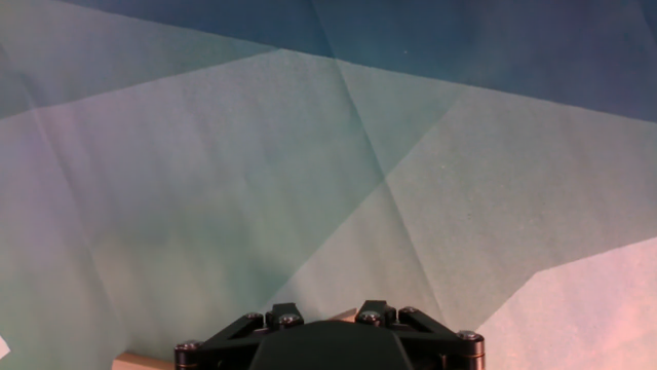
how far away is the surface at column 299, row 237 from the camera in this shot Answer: 32.9 cm
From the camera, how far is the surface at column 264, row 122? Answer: 33.0 cm
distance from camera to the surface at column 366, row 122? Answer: 32.7 cm
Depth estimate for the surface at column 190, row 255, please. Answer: 33.2 cm
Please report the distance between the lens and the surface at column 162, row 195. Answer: 33.2 cm
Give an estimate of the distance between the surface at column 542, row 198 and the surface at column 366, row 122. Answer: 13.3 cm
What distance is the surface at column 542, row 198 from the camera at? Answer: 32.4 cm
